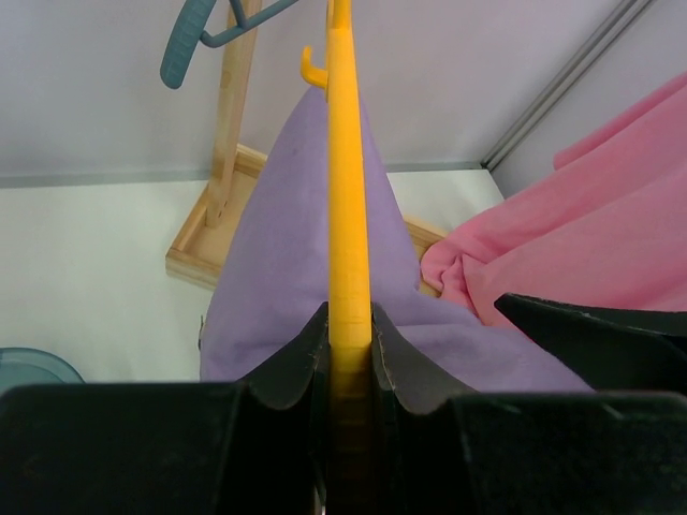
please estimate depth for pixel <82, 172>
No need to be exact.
619 millimetres

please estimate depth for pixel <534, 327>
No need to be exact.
211 millimetres

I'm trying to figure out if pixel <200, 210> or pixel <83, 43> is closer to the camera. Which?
pixel <83, 43>

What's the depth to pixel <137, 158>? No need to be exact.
640 millimetres

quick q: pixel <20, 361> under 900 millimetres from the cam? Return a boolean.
true

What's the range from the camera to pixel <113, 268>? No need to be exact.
567 millimetres

